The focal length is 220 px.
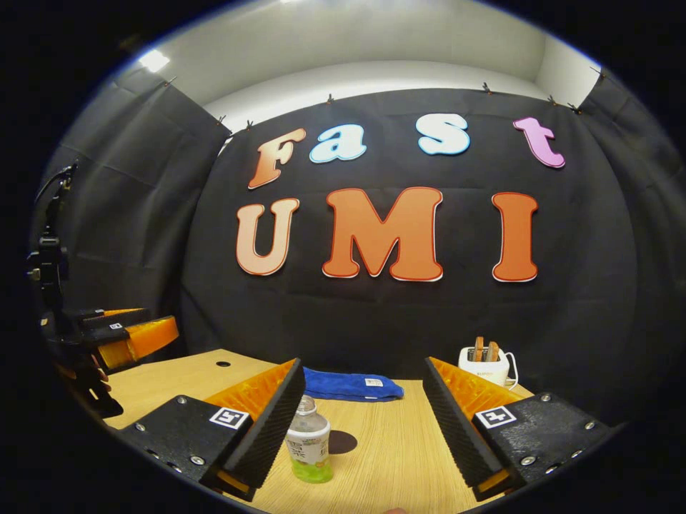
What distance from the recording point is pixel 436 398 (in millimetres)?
87

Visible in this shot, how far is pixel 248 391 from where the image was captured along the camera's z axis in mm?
84

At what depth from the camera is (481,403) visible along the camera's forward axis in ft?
0.20

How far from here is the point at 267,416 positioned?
0.209 ft

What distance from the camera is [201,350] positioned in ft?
2.43

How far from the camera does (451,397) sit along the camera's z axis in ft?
0.24

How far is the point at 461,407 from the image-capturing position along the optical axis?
63 mm

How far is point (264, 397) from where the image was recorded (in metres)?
0.08
